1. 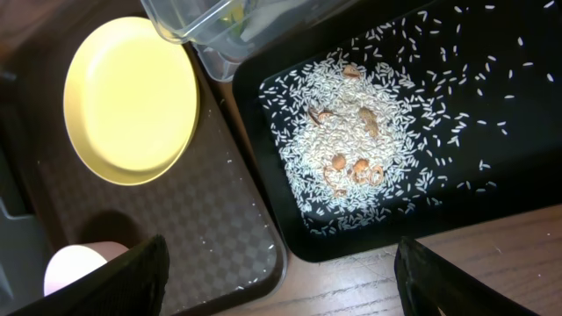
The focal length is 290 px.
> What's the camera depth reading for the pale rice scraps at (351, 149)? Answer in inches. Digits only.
10.1
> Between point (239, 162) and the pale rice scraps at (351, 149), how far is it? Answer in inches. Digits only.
4.5
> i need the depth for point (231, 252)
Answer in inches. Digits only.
12.1
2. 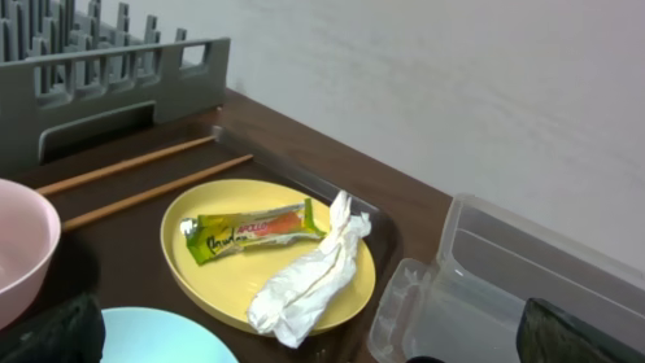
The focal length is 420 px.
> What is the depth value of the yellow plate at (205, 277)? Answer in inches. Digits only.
12.8
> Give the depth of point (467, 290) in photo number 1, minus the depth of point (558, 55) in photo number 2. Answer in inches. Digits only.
-17.7
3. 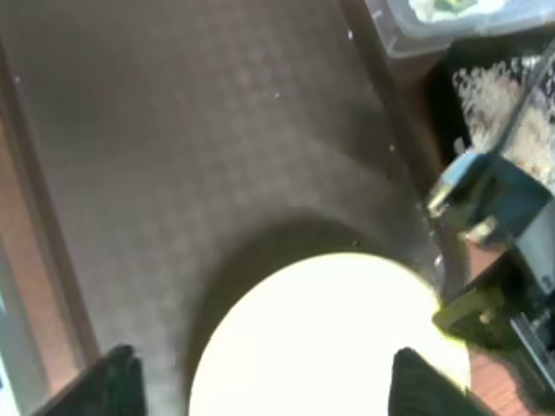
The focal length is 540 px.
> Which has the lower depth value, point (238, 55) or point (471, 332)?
point (471, 332)
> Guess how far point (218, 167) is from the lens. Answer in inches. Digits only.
15.6
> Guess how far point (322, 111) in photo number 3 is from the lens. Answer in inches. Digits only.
17.0
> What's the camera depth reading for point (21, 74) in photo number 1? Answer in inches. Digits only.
15.3
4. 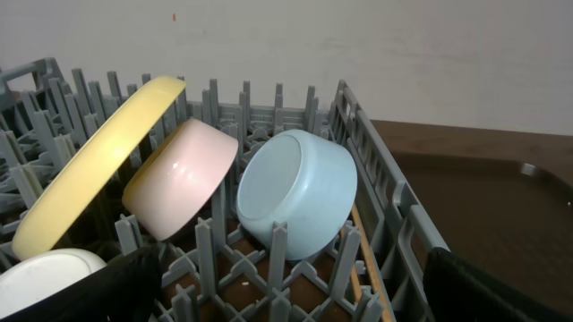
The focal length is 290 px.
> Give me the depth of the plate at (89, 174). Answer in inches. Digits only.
6.5
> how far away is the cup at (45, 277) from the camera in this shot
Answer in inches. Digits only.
5.5
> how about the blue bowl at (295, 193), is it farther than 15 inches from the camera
No.
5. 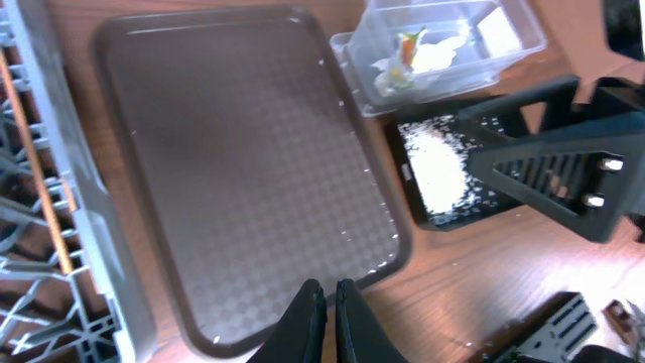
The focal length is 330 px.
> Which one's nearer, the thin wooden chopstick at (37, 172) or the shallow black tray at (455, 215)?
thin wooden chopstick
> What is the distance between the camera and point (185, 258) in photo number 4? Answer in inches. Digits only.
10.0
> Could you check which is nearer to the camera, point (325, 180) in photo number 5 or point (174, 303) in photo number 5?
point (174, 303) in photo number 5
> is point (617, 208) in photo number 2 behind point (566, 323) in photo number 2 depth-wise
Yes.
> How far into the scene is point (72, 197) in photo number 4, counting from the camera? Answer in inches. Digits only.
6.4
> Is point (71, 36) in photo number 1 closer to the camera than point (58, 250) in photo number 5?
No.
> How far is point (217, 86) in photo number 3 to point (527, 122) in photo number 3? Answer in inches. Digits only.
11.4
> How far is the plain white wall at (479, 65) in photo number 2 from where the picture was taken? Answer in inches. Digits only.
21.5
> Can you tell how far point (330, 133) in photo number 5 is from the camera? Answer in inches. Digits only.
17.9
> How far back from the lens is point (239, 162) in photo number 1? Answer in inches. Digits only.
11.7
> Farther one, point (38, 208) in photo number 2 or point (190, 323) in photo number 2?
point (38, 208) in photo number 2
